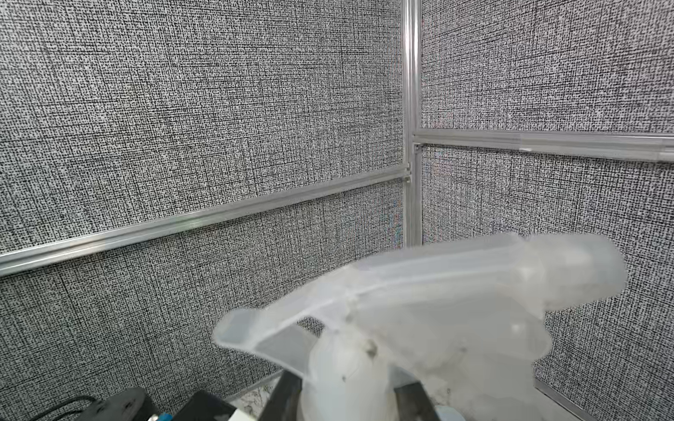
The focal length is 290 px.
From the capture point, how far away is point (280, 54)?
61.3cm

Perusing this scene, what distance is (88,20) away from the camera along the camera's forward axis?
47.1 centimetres

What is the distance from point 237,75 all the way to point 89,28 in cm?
22.0

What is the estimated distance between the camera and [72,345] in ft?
1.780

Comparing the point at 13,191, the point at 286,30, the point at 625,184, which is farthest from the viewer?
the point at 286,30

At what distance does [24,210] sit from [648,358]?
1021mm

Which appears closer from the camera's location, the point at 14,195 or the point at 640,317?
the point at 640,317

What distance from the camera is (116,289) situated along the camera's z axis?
0.557 metres

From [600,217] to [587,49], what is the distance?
249 mm

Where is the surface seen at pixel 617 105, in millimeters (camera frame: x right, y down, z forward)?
(415, -144, 411)

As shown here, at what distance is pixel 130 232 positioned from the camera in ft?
1.734

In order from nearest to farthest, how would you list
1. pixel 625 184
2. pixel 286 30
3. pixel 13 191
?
1. pixel 625 184
2. pixel 13 191
3. pixel 286 30

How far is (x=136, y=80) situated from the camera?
1.680 feet

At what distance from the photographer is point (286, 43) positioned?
615 mm

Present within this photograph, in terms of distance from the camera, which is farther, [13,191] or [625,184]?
[13,191]

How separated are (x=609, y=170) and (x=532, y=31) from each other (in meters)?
0.257

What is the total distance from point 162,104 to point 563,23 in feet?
2.259

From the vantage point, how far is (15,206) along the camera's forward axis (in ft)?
1.557

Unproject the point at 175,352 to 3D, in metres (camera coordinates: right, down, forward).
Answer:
(-0.345, 0.284, 0.627)

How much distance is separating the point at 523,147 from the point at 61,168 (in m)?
0.793

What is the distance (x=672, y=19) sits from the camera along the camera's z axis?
34.9 cm

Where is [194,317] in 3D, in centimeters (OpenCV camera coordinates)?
(-30.5, 21.7, 63.3)
